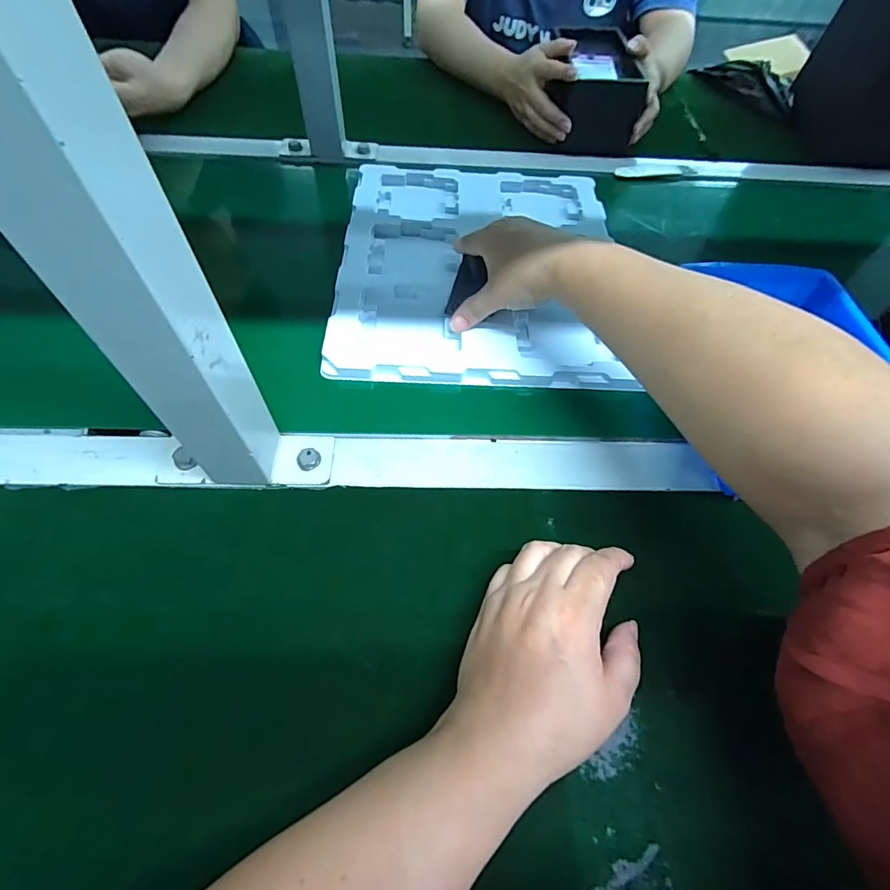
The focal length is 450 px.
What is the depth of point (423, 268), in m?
0.44
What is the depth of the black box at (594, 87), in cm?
60.0
